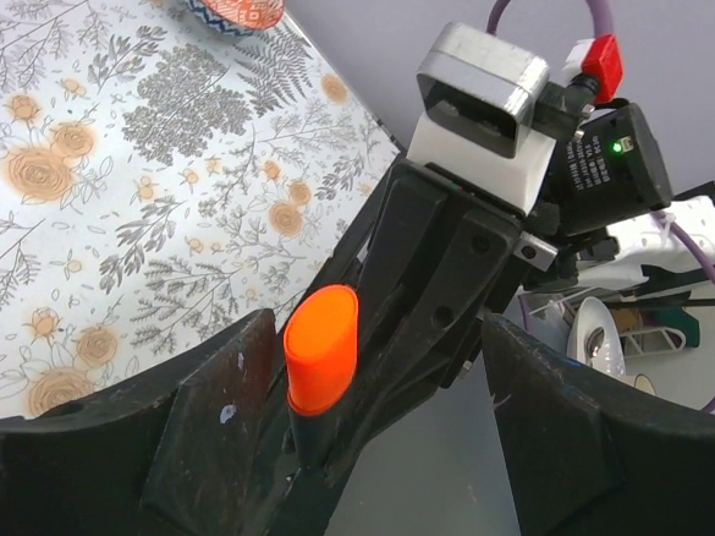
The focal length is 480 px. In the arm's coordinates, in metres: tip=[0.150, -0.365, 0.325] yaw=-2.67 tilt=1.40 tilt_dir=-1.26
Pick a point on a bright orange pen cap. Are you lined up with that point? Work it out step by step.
Bright orange pen cap: pixel (322, 333)
Going straight down, the gripper lands at: (102, 420)
Gap right in the picture ≈ -0.025 m (measured parallel to the ground, though from here the point appears right of the landing spot)
Gap up in the picture ≈ -0.011 m (measured parallel to the ground, though from here the point appears above the landing spot)
Picture right, in the arm's axes = (cos(yaw), sin(yaw)) = (cos(-2.67), sin(-2.67)) = (-0.891, -0.454)
Picture up, in the arm's axes = (-sin(yaw), cos(yaw)) = (0.454, -0.891)
Move = gap right · picture right + gap up · picture up = -0.025 · (-0.891, -0.454) + (-0.011) · (0.454, -0.891) = (0.017, 0.021) m
New position = tip + move = (0.150, -0.365) + (0.017, 0.021) = (0.167, -0.344) m
Length of the move = √(0.017² + 0.021²) = 0.027 m
Lined up (within 0.02 m)? 0.027 ≥ 0.02, so no
